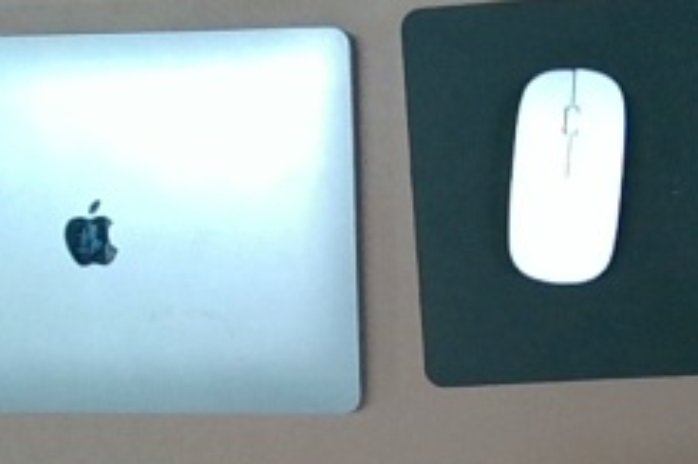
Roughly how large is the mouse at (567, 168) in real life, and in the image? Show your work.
Actual size ~ 11.3 cm
Edge pixels: (560, 284), (573, 71)
Size in the image = sqrt((573 - 560)**2 + (284 - 71)**2) = 213 px
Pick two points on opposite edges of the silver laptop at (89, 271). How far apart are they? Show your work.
Actual size ~ 20.9 cm
Edge pixels: (83, 37), (93, 410)
Size in the image = sqrt((93 - 83)**2 + (410 - 37)**2) = 373 px
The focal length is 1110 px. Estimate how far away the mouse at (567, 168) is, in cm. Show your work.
Depth = focal length * actual size / size in the image = 1110 * 11.3 / 213 = 58.9 cm
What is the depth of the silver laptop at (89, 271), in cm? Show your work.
Depth = focal length * actual size / size in the image = 1110 * 20.9 / 373 = 62.2 cm
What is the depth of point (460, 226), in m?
0.613
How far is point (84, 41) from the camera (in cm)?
60.2
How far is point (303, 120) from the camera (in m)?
0.599
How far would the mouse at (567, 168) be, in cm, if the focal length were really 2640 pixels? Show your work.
Depth = focal length * actual size / size in the image = 2640 * 11.3 / 213 = 140.1 cm
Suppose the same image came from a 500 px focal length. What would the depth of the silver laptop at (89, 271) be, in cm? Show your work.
Depth = focal length * actual size / size in the image = 500 * 20.9 / 373 = 28.0 cm
